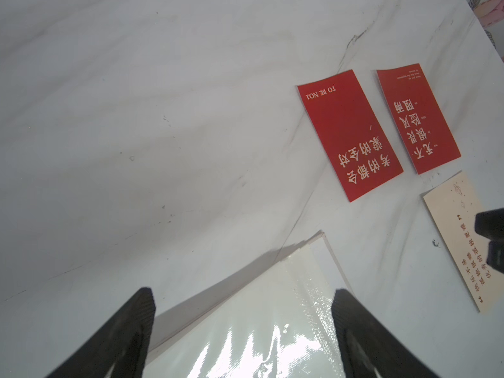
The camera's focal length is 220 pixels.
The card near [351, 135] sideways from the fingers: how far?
127 millimeters to the right.
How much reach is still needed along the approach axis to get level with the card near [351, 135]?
200 millimeters.
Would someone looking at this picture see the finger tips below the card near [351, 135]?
Yes.
